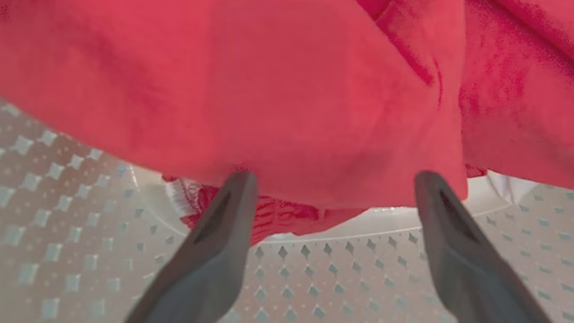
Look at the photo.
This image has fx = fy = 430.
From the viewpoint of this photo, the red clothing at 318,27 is 11.6 cm away.
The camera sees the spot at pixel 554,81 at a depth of 15.1 cm.
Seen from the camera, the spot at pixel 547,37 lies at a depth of 14.4 cm.
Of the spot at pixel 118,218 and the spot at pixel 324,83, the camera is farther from the spot at pixel 118,218.
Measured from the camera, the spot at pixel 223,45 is 11.9 cm away.
